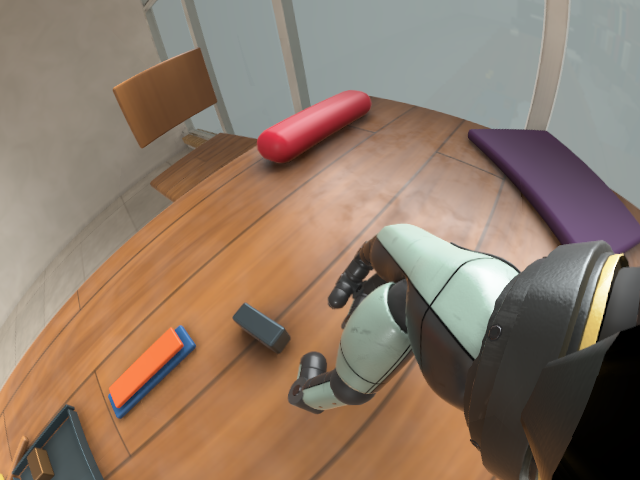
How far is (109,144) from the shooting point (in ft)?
5.731

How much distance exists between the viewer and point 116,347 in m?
0.220

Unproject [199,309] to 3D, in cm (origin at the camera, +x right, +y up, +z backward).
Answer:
(-12.7, -7.3, -24.6)

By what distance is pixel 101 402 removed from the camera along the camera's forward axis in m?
0.173

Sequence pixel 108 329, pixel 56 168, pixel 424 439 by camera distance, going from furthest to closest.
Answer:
pixel 56 168, pixel 108 329, pixel 424 439

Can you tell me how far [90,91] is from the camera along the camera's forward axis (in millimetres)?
1354

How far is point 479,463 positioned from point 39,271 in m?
3.294

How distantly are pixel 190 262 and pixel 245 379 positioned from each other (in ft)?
0.541

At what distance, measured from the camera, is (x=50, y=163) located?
52.08 inches

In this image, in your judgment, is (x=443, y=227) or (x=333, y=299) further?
(x=443, y=227)

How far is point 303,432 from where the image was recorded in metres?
0.161

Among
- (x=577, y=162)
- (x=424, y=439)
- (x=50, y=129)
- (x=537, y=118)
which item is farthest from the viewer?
(x=50, y=129)

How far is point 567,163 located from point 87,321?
2.659 ft

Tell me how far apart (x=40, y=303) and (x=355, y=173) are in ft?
9.028

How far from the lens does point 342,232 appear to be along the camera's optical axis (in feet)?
0.950

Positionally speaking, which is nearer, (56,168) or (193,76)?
(193,76)

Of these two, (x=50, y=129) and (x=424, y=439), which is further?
(x=50, y=129)

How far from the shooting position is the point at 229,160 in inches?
39.18

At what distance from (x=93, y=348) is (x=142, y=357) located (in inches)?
4.66

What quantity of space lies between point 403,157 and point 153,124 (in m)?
1.085

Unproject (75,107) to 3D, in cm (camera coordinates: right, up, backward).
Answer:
(-212.9, 115.4, -131.0)

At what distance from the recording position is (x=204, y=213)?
351 millimetres

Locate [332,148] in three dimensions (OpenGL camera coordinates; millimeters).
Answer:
(21, 154, -417)
